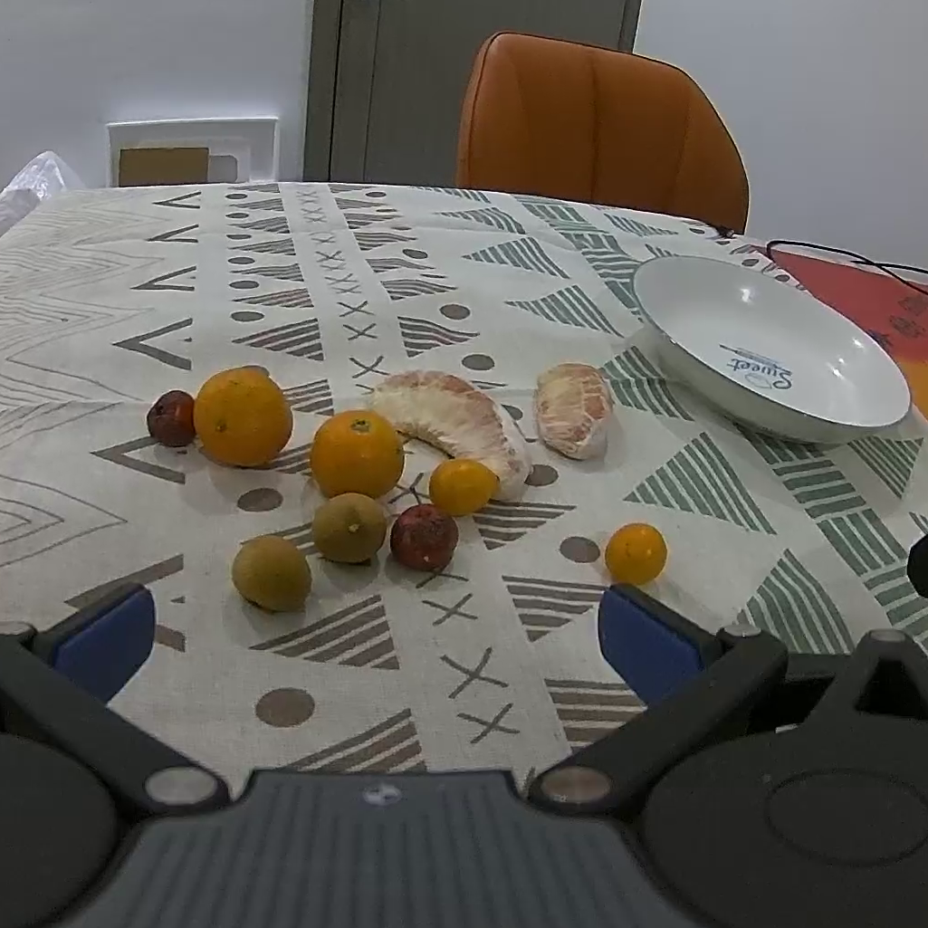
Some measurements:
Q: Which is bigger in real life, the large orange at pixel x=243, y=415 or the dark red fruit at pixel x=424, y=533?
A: The large orange.
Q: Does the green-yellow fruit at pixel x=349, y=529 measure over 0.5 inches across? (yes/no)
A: Yes.
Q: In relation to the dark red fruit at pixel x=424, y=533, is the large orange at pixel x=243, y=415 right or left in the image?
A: Left.
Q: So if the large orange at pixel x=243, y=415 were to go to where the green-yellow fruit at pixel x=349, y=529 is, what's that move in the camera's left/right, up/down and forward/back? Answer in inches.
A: Right by 1.8 inches / down by 1.6 inches / back by 1.2 inches.
